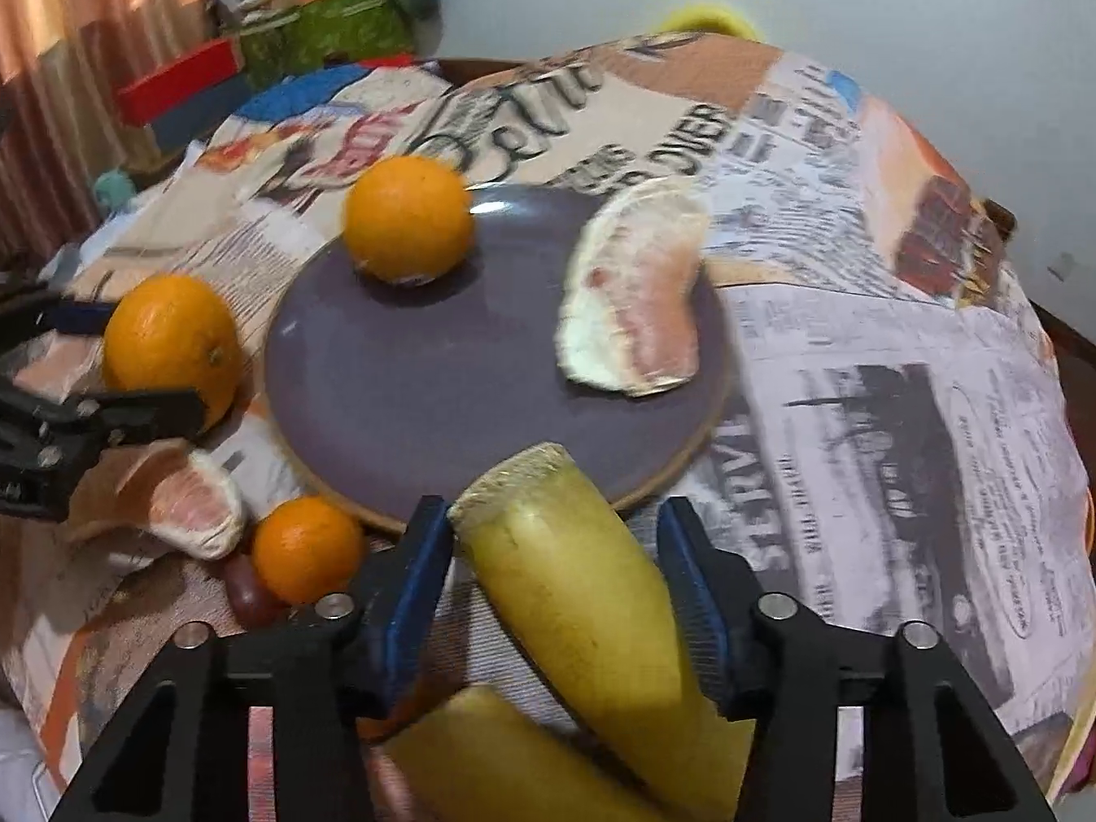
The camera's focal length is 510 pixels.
Operator: If the arm must stay on the far side of the small orange fruit seen at x=409, y=225 from the peeled pomelo wedge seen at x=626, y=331, which side of the small orange fruit seen at x=409, y=225 should it be on, right or left? Return JSON.
Robot: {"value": "left"}
Operator: Printed on a clear overhead transparency and flipped over, which side of the small orange fruit seen at x=409, y=225 would the peeled pomelo wedge show up on, right or left? Return JSON.
Robot: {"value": "left"}
